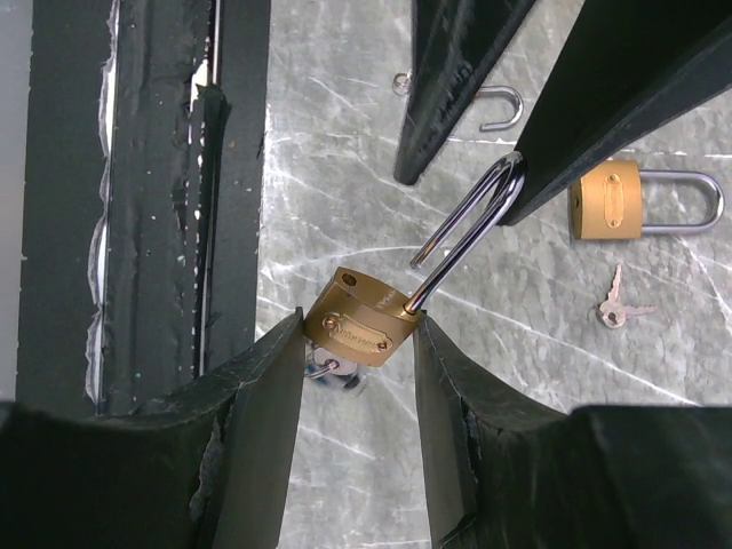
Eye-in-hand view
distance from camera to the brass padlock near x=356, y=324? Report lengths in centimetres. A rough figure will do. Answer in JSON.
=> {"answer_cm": 14}
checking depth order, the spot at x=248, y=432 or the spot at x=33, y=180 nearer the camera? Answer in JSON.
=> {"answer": "spot at x=248, y=432"}
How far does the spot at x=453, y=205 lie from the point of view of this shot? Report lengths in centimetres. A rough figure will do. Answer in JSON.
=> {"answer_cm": 32}
